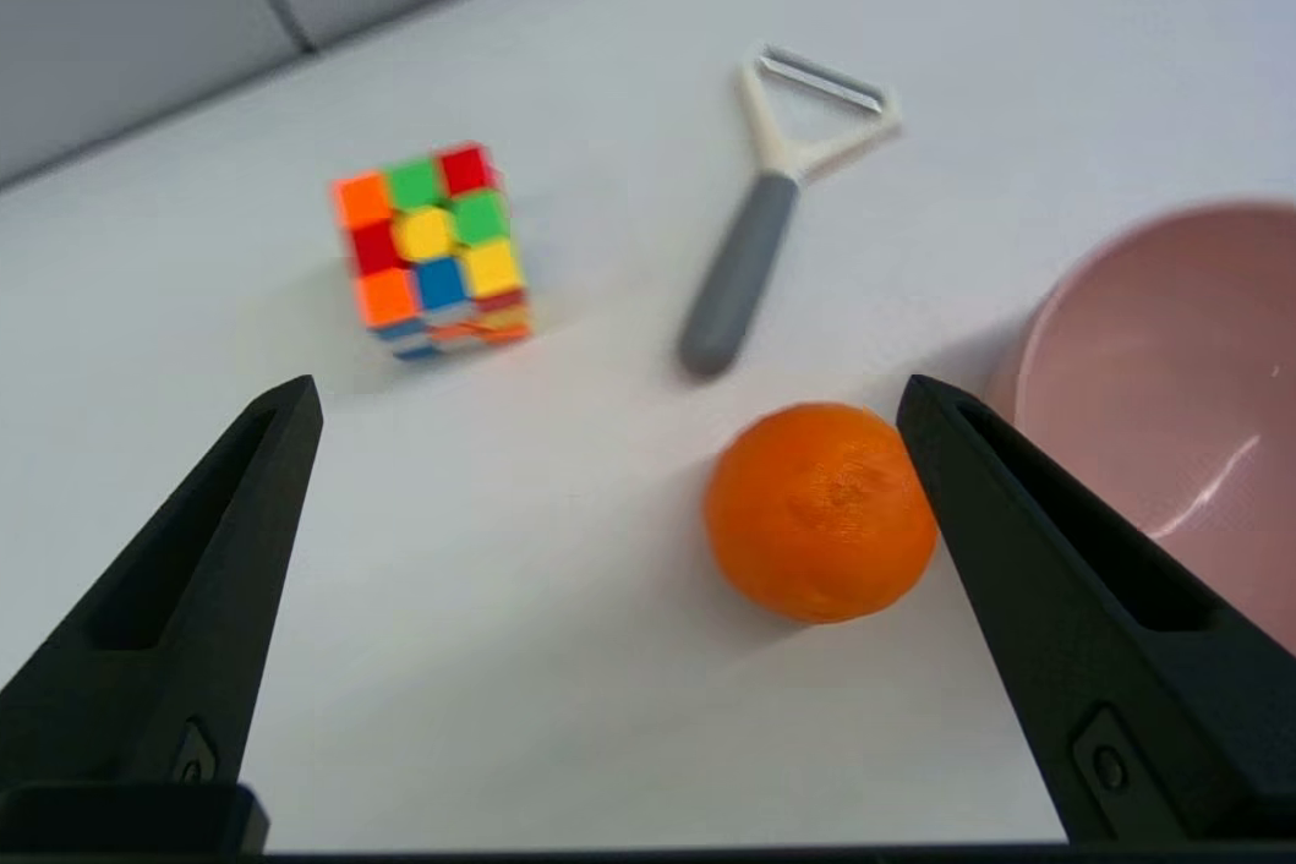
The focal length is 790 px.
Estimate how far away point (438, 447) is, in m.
0.324
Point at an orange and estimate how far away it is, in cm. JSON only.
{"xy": [819, 517], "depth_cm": 24.1}
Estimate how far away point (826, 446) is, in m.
0.247
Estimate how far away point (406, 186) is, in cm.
28.2
